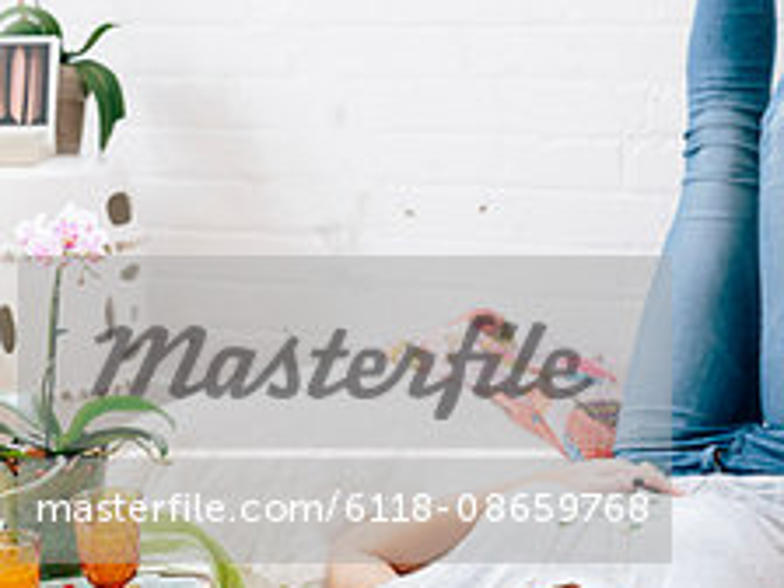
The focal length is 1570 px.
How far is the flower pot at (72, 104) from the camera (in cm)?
272.7
